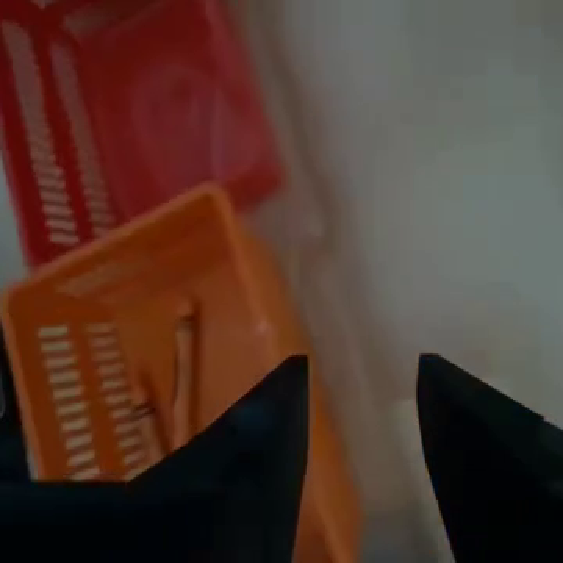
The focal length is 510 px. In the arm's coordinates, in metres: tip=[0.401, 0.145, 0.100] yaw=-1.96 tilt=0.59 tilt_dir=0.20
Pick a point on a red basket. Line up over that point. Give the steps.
Red basket: at (122, 93)
Spot straight below the gripper: (431, 359)
Offset right in the picture: about -0.156 m
Offset up in the picture: about 0.138 m
Picture right, in the arm's axes = (cos(yaw), sin(yaw)) = (cos(-1.96), sin(-1.96)) = (-0.379, -0.925)
Picture up, in the arm's axes = (-sin(yaw), cos(yaw)) = (0.925, -0.379)
Move = offset right * picture right + offset up * picture up = -0.156 * (-0.379, -0.925) + 0.138 * (0.925, -0.379) = (0.187, 0.092) m
Target = tip + move = (0.401, 0.145) + (0.187, 0.092) = (0.588, 0.237) m
Length of the move = sqrt(0.187^2 + 0.092^2) = 0.208 m
Lined up before the move (within 0.02 m)? 0.208 >= 0.02, so no
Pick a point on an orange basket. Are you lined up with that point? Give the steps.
Orange basket: at (88, 318)
Spot straight below the gripper: (431, 359)
Offset right in the picture: about -0.154 m
Offset up in the picture: about 0.018 m
Picture right, in the arm's axes = (cos(yaw), sin(yaw)) = (cos(-1.96), sin(-1.96)) = (-0.379, -0.925)
Picture up, in the arm's axes = (-sin(yaw), cos(yaw)) = (0.925, -0.379)
Move = offset right * picture right + offset up * picture up = -0.154 * (-0.379, -0.925) + 0.018 * (0.925, -0.379) = (0.075, 0.136) m
Target = tip + move = (0.401, 0.145) + (0.075, 0.136) = (0.476, 0.281) m
Length of the move = sqrt(0.075^2 + 0.136^2) = 0.155 m
Lined up (within 0.02 m)? 0.155 >= 0.02, so no
